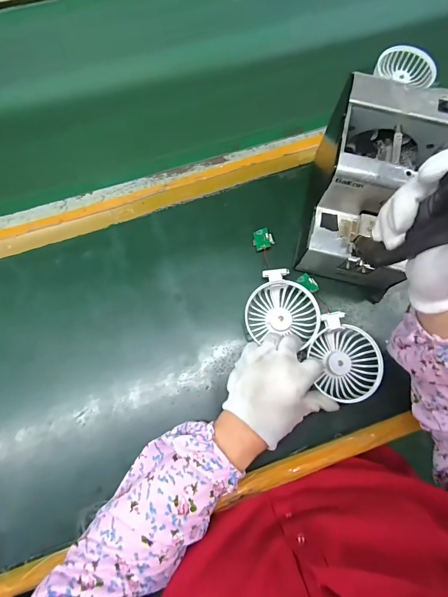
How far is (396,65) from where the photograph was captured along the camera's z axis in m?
0.496

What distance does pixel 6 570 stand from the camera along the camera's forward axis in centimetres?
35.5

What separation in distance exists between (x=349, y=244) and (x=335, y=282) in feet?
0.261

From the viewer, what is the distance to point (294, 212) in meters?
0.462

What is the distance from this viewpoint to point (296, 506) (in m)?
0.352

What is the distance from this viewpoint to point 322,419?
393mm

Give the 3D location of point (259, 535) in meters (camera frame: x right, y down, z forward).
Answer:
(0.034, 0.230, 0.322)

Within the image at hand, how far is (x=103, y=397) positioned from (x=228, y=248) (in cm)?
24.6

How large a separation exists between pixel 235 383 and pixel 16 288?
32.1cm

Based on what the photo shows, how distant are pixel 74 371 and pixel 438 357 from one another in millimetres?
400

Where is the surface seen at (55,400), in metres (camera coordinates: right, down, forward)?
(-0.205, 0.124, 0.409)

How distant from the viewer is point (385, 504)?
0.291 m

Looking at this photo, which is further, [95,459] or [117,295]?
[117,295]

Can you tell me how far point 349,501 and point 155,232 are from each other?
38.9cm

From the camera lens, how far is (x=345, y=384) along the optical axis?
1.303ft

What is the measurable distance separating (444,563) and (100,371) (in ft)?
1.217

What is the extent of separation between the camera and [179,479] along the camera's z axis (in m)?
0.328

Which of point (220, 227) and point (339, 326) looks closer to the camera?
point (339, 326)

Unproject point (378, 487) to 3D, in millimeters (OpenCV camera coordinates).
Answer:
(153, 188, 324)

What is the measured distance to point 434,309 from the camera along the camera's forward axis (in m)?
0.249

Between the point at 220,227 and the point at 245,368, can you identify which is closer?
the point at 245,368
